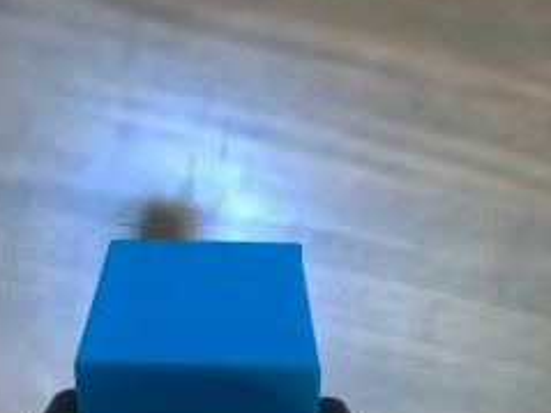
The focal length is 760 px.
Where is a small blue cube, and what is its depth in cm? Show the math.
Location: (194, 363)
Opposite edges: (76, 385), (318, 390)
Span in the image = √((318 − 76)² + (390 − 385)²) = 242 px
Physical span ≈ 2.5 cm
Distance = focal length × physical span / span in the image = 760 × 2.5 / 242 = 7.9 cm
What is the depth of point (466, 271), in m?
0.28
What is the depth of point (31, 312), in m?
0.28
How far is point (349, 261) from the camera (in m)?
0.28
